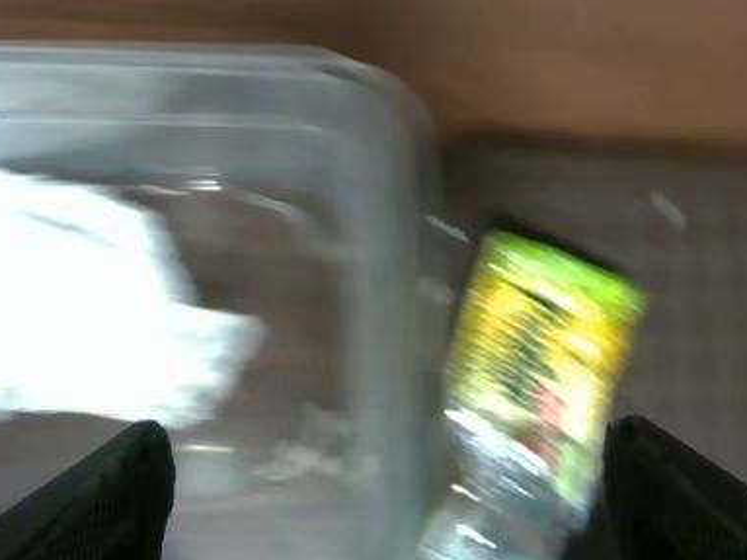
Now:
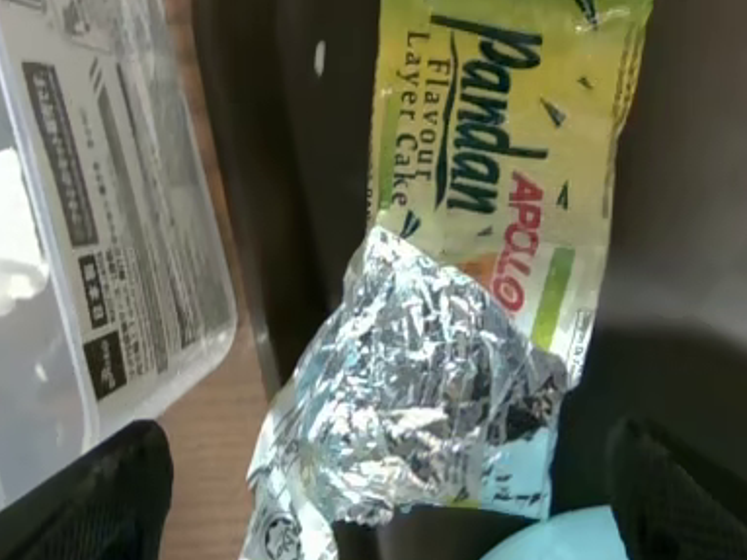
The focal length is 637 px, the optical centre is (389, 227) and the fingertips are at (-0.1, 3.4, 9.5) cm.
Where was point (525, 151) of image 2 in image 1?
[554, 377]
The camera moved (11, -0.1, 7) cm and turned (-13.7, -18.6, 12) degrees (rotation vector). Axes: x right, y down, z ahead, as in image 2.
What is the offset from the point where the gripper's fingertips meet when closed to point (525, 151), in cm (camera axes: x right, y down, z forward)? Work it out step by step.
Same point in image 1: (554, 377)
Lens distortion: small
Without the rotation = (554, 377) rotated by (13.7, 18.6, -12) degrees = (813, 167)
Shift in x = 813 - 525 = 288 px
Pixels from centre = 813 - 389 = 424 px
Depth = (focal length * move right - pixels from centre * move ahead) / shift = (637 * 11 - 424 * 7) / 288 = (7007 - 2968) / 288 = 4039 / 288 = 14.0 cm
Right of the camera = (x - centre x) * depth / focal length = (525 - 389) * 14.0 / 637 = 3.0 cm
Down from the camera = (y - centre y) * depth / focal length = (151 - 227) * 14.0 / 637 = -1.7 cm
From the fingertips = (right, down, depth) - fingertips = (3.0, -1.7, 14.0) - (-0.1, 3.4, 9.5) = (3.1, -5.1, 4.5) cm
If I closed now, would that point be between the fingertips? no
